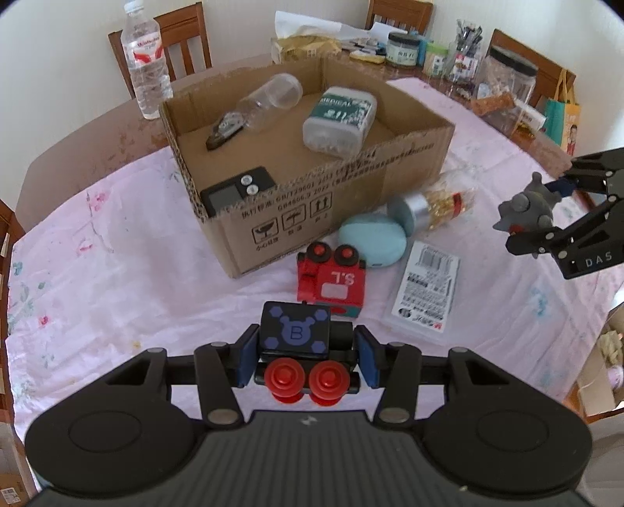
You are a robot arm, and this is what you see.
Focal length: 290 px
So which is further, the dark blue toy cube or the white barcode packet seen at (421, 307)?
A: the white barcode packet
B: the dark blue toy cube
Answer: A
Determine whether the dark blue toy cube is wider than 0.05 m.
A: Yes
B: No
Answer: B
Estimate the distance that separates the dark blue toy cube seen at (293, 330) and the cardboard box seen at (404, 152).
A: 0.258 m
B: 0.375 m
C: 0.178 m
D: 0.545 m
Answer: C
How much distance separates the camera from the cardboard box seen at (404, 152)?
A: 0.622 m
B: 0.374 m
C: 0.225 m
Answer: C
